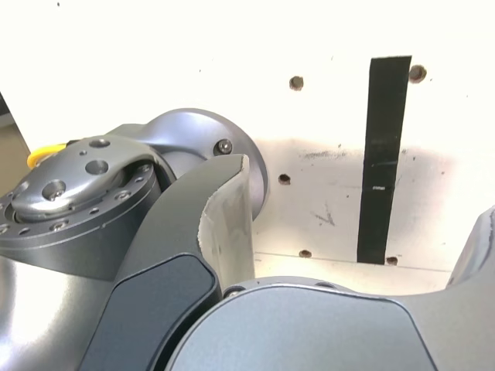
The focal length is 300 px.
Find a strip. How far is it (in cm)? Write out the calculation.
Pixel: (384, 154)
Endpoints: (364, 156), (397, 160)
Size in pixels = √((397 - 364)² + (160 - 156)²) = 33 px
Physical size ≈ 2.0 cm
Depth = focal length · physical size / size in pixels = 300 · 2.0 / 33 = 18.2 cm
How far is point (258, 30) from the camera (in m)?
0.172
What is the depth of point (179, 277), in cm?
6.9
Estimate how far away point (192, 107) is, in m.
0.207
